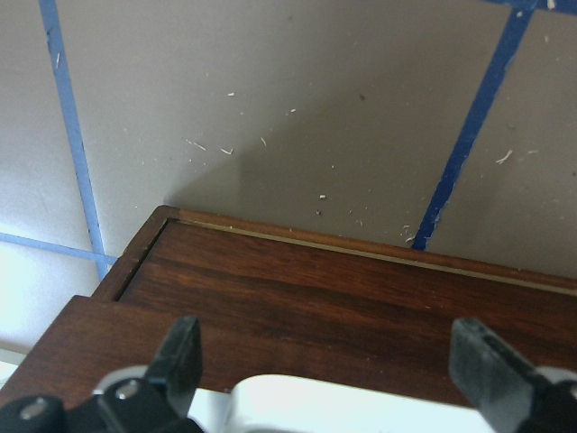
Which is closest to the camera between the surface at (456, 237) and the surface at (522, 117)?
surface at (522, 117)
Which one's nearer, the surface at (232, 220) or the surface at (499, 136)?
surface at (499, 136)
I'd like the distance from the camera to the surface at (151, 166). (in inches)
11.1
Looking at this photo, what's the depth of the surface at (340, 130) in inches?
9.6
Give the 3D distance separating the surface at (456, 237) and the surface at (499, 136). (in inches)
2.9
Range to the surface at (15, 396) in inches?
6.6
